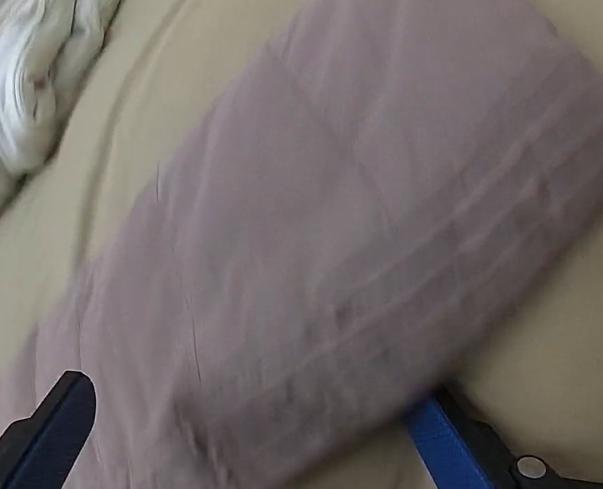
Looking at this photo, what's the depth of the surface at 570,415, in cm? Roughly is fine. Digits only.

8

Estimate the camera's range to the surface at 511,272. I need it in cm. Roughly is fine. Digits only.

9

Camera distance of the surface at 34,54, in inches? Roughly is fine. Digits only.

12

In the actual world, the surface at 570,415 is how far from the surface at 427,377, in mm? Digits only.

41

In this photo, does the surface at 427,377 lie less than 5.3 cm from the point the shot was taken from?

no

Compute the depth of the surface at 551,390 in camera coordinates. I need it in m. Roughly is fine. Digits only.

0.09

